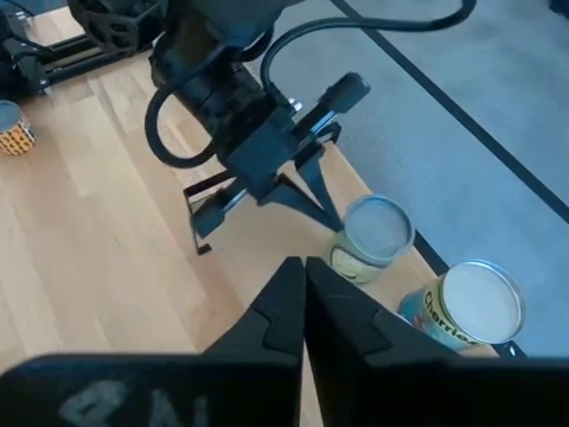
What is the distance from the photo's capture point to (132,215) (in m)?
0.570

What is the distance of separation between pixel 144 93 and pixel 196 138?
14.1 cm

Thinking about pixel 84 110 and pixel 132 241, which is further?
pixel 84 110

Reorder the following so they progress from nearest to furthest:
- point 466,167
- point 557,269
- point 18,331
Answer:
point 18,331, point 557,269, point 466,167

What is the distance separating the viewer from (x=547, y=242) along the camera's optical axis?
1640mm

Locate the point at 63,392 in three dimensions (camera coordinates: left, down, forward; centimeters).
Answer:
(2.0, 1.6, 3.3)

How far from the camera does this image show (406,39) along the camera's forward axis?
6.976ft

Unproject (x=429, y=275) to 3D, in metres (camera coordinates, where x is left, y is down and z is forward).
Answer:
(-0.155, 0.067, 0.422)

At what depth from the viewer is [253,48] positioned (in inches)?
11.29

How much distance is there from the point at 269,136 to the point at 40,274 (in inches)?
16.96

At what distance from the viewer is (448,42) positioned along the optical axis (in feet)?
7.052

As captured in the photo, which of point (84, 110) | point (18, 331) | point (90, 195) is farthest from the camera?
point (84, 110)

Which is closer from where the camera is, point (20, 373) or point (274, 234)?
point (20, 373)

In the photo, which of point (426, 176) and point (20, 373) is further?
point (426, 176)

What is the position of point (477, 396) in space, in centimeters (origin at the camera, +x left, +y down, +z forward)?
(-1.7, 1.6, 3.5)

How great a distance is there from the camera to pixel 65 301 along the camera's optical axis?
1.644ft

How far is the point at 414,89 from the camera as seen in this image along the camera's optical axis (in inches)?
77.05

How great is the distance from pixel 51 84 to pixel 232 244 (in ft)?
1.488

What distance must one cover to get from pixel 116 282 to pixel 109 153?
223mm

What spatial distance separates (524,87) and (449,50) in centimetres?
42.0

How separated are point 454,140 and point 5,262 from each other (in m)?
1.822

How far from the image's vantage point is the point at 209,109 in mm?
295

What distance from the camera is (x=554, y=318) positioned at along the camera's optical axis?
1.493 meters
